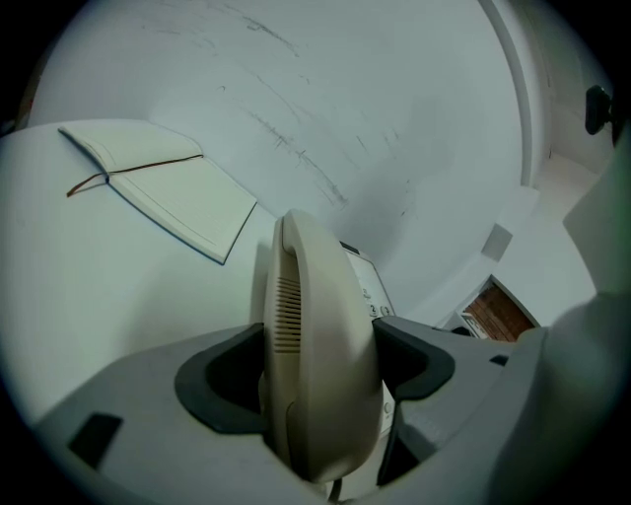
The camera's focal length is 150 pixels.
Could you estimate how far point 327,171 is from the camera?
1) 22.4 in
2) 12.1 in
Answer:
2
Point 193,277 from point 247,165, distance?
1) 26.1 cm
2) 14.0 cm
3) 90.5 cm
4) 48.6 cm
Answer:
1
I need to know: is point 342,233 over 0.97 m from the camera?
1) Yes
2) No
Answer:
2
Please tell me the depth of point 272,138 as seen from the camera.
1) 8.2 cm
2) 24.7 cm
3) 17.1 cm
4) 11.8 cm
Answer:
2
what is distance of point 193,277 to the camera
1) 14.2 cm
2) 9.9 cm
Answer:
2
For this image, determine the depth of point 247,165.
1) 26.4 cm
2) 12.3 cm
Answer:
1
